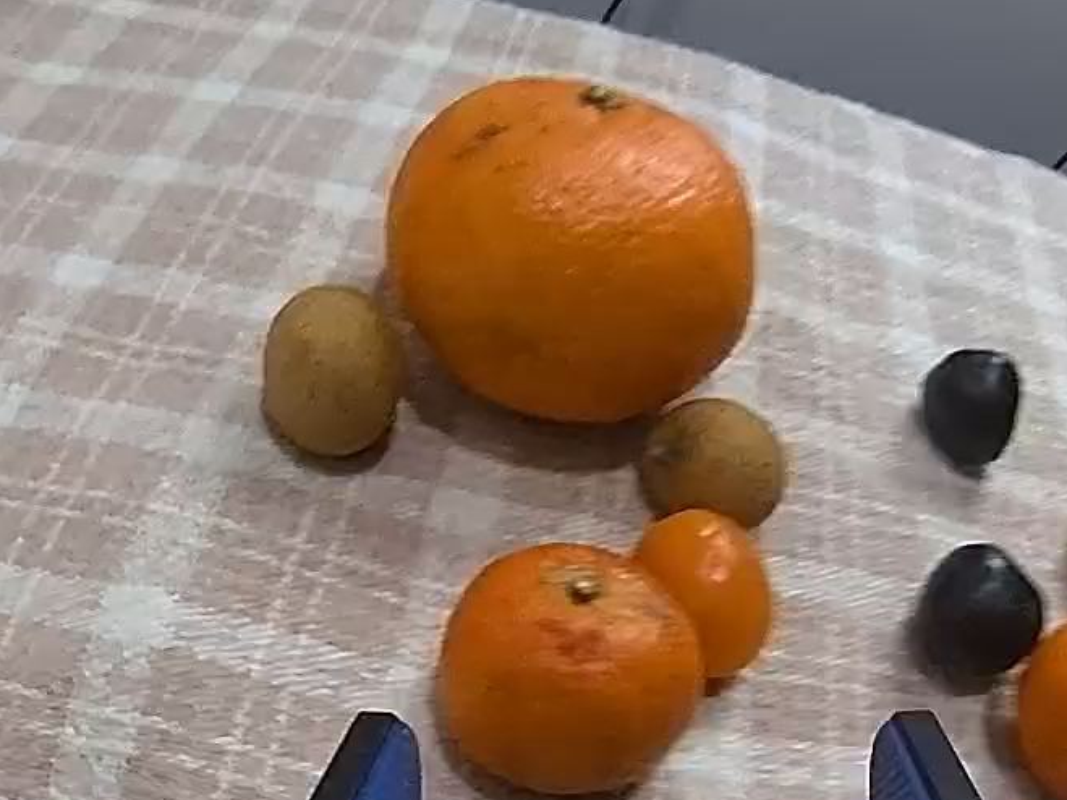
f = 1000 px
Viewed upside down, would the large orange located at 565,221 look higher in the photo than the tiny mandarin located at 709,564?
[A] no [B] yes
A

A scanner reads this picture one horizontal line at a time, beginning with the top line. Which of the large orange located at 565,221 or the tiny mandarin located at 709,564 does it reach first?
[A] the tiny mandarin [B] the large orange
B

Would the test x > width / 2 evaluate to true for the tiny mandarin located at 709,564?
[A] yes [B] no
A

